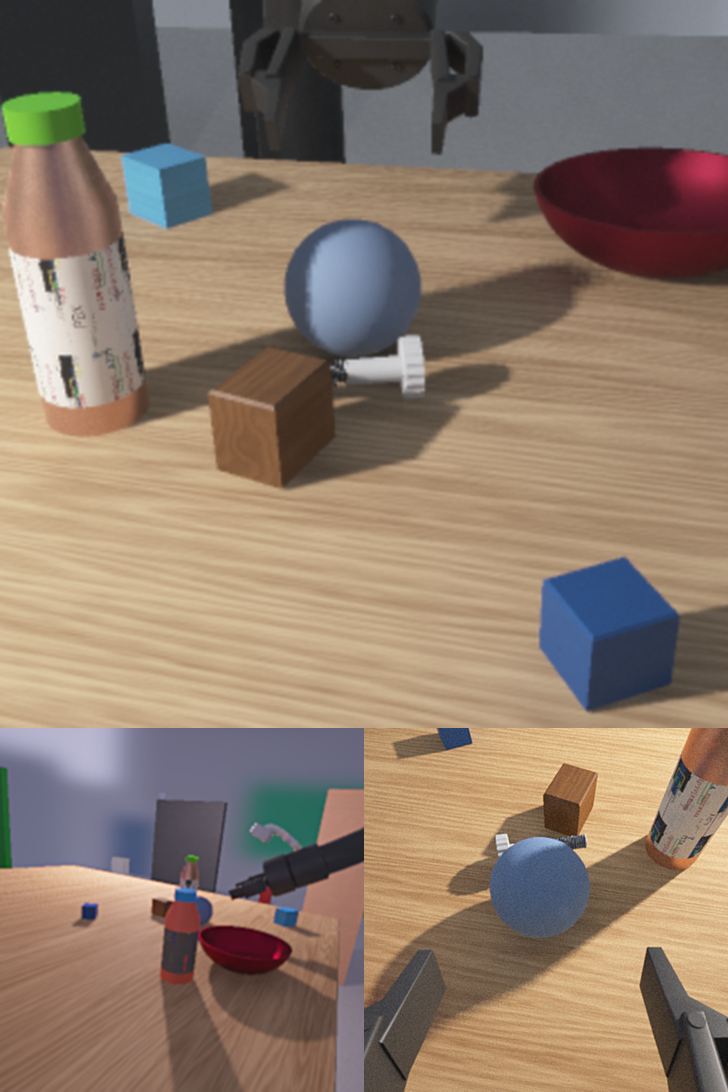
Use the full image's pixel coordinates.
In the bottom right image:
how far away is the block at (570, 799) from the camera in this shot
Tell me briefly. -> Estimated at 0.225 m.
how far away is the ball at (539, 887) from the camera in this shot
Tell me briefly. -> Estimated at 0.162 m.
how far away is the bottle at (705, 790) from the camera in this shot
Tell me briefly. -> Estimated at 0.170 m.
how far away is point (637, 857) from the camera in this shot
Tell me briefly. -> Estimated at 0.245 m.
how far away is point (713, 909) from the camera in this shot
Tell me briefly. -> Estimated at 0.220 m.
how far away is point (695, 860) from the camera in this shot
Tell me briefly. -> Estimated at 0.236 m.
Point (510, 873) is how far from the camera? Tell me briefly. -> About 0.167 m from the camera.
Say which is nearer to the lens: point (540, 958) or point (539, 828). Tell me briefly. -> Point (540, 958) is nearer.
